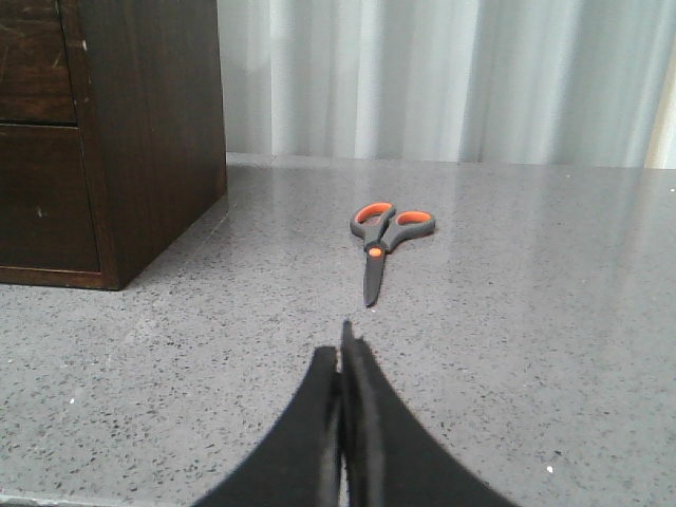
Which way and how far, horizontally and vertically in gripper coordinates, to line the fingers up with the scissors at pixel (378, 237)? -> 0.033 m to the right, 0.085 m down
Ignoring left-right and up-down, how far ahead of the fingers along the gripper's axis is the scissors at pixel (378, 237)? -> 0.328 m
